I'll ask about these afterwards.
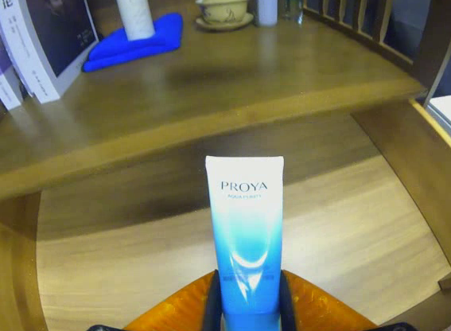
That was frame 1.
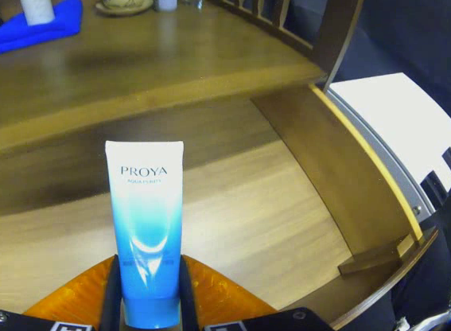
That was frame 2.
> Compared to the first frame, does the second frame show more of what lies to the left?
No.
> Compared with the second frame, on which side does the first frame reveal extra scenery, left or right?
Left.
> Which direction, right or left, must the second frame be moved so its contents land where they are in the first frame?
Right.
